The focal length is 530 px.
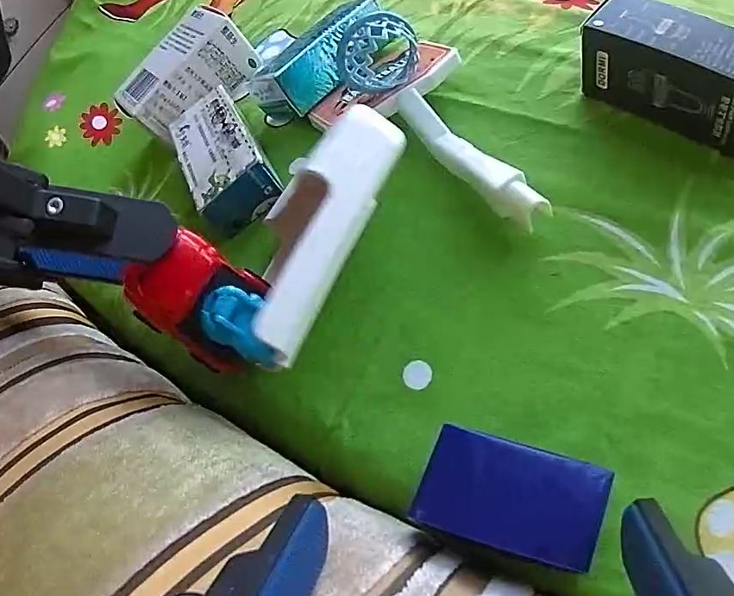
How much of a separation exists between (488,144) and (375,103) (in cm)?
4.9

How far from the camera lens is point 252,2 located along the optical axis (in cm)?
34.2

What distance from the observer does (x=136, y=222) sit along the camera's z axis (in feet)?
0.493

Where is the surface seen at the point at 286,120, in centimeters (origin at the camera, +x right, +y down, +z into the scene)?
(-4.1, -8.6, 24.7)

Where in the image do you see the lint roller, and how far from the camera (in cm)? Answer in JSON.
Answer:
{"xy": [330, 233], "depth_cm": 16.7}

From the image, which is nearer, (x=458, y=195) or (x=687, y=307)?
(x=687, y=307)

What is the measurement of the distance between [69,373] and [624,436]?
0.625 ft

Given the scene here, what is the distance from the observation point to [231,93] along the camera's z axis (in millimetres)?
269

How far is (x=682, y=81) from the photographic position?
0.525 ft

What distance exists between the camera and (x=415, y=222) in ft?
0.649

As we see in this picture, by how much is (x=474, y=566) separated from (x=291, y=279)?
100 mm

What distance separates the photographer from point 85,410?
156mm

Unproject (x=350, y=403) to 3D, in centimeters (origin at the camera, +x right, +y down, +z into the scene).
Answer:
(-0.6, 3.4, 17.3)

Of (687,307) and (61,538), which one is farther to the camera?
(687,307)

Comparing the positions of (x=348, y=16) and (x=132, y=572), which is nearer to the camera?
(x=132, y=572)

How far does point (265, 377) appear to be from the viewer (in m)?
0.190

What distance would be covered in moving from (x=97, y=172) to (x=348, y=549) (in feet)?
0.908

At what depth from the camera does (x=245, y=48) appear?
10.13 inches
